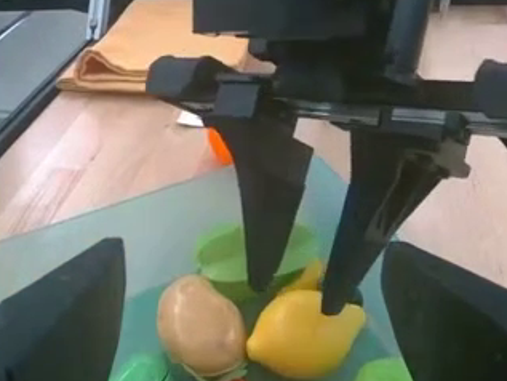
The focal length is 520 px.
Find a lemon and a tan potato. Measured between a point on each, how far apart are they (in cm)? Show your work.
Lemon: pixel (299, 341), depth ~ 24.6 cm
Tan potato: pixel (200, 327), depth ~ 26.0 cm
Offset across the image ~ 4.8 cm
Depth offset = 26.0 - 24.6 = 1.4 cm
Straight-line distance = sqrt(offset across the image**2 + depth offset**2) = sqrt(4.8**2 + 1.4**2) = 5.0 cm
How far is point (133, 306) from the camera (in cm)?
32.1
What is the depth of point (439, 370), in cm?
8.5
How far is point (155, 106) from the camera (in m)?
0.51
